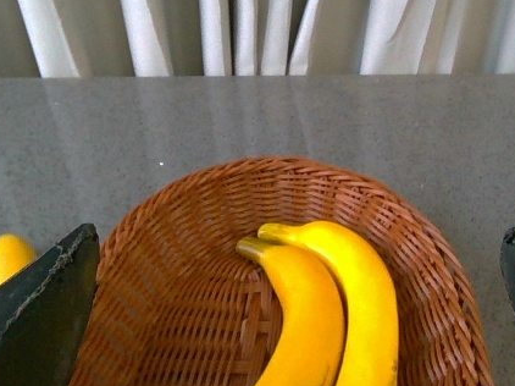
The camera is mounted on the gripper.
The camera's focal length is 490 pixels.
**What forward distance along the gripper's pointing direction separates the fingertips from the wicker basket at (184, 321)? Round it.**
15 cm.

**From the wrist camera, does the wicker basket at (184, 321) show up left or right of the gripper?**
Left.

